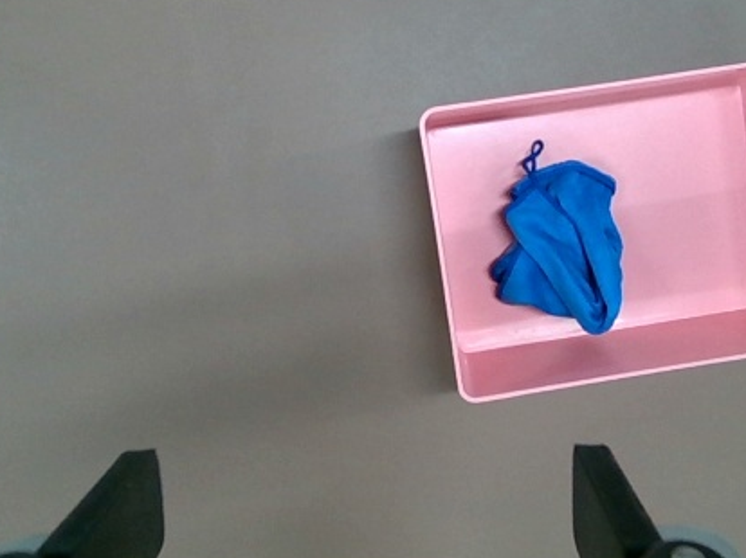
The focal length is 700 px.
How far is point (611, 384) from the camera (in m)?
0.668
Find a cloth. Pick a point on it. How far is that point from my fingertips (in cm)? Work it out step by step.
Where the fingertips would meet: pixel (367, 459), depth ≈ 16.4 cm
Cloth: pixel (563, 261), depth ≈ 61.0 cm
Forward = object depth - fingertip depth = 61.0 - 16.4 = 44.6 cm
Right of the fingertips ≈ 14.1 cm
Down from the fingertips ≈ -1.1 cm
Straight-line distance = √(forward² + right² + down²) = √(44.6² + 14.1² + (-1.1)²) = 46.8 cm
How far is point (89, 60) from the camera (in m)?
0.627
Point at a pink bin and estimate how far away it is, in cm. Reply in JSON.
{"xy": [710, 150], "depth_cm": 65.0}
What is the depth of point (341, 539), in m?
0.672
